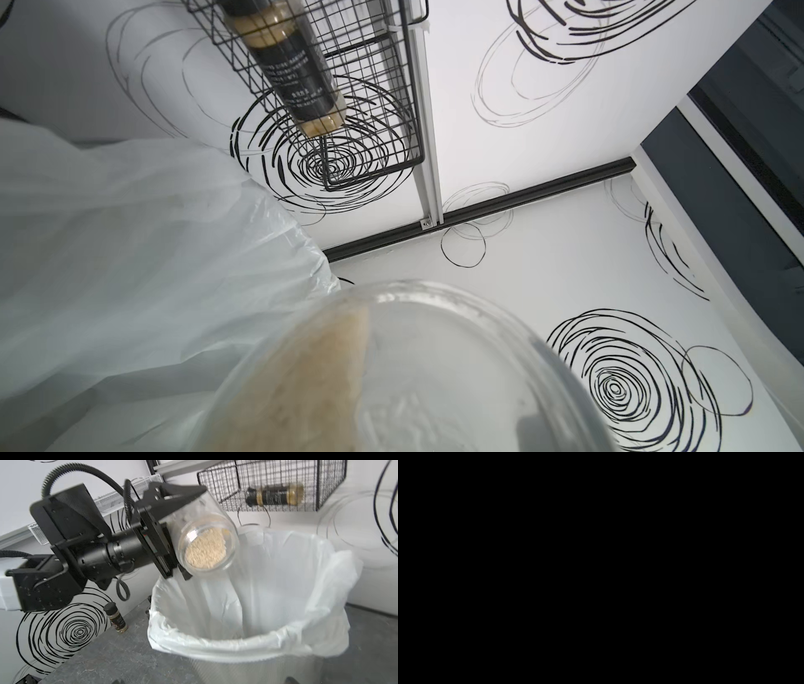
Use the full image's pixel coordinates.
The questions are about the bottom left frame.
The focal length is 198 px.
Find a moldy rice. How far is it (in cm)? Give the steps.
Pixel: (205, 548)
Edge pixels: (190, 564), (223, 536)
Size in the image = √((223 − 190)² + (564 − 536)²) = 43 px
Physical size ≈ 5.4 cm
Distance = focal length × physical size / size in the image = 198 × 5.4 / 43 = 24.9 cm
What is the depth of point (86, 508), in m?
0.230
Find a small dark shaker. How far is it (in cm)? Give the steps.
Pixel: (117, 619)
Edge pixels: (107, 603), (123, 631)
Size in the image = √((123 − 107)² + (631 − 603)²) = 32 px
Physical size ≈ 11.2 cm
Distance = focal length × physical size / size in the image = 198 × 11.2 / 32 = 69.3 cm
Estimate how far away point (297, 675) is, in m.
0.247
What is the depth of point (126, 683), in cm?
53.7
